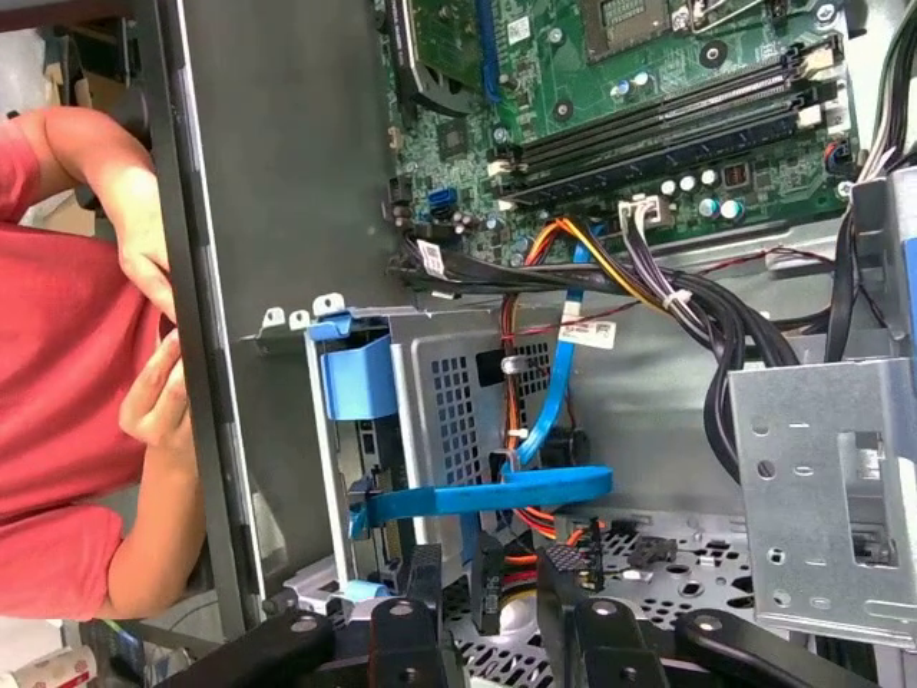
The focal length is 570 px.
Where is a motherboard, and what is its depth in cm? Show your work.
Location: (536, 111)
Edge pixels: (389, 132), (856, 132)
Size in pixels = 856 - 389 = 467 px
True size ≈ 25.1 cm
Distance = focal length × true size / size in pixels = 570 × 25.1 / 467 = 30.6 cm
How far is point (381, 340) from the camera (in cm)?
21.5
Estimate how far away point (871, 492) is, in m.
0.119
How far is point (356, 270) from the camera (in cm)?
33.1
